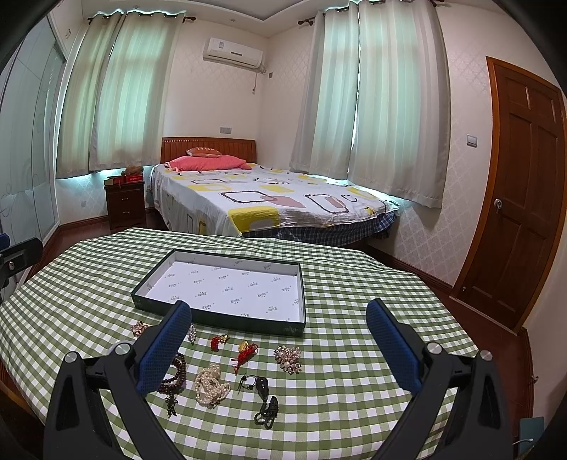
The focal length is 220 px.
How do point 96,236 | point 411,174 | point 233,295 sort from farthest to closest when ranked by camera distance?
point 96,236 > point 411,174 > point 233,295

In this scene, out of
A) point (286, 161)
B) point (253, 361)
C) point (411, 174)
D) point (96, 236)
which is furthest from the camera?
point (286, 161)

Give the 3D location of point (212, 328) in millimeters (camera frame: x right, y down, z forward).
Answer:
(-112, 148, 344)

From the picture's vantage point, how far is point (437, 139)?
1104mm

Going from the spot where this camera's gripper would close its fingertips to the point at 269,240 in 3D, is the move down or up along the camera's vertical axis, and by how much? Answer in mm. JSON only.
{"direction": "up", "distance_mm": 46}

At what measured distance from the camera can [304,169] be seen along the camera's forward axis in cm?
221.3

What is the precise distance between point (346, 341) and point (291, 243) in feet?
1.458

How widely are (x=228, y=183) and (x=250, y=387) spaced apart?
123.9cm

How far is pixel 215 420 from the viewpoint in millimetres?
192

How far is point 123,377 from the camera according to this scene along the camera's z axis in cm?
4.8

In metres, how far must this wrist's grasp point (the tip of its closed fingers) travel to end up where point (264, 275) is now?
0.390

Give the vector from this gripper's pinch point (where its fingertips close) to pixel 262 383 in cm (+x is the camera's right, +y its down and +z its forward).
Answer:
(-2.2, 15.7, 12.4)

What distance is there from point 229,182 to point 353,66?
1.642 meters

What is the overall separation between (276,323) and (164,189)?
5.249ft

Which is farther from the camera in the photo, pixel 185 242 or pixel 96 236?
pixel 96 236

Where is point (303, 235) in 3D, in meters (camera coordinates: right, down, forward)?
(0.124, -0.036, 1.004)

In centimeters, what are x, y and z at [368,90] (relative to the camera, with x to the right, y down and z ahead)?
(79.8, -134.6, 142.9)

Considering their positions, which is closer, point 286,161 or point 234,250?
point 234,250

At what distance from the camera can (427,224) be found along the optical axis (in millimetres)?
1402

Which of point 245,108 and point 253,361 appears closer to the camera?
point 253,361

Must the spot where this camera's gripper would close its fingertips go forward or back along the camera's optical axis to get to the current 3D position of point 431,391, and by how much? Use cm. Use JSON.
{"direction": "back", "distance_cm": 8.6}

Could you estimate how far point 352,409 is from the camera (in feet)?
0.707

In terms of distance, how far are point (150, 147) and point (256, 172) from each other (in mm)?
1290

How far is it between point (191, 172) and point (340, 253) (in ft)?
5.635

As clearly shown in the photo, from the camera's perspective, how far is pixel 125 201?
1.823 m

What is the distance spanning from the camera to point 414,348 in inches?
2.65

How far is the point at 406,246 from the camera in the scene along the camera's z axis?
157.8 centimetres
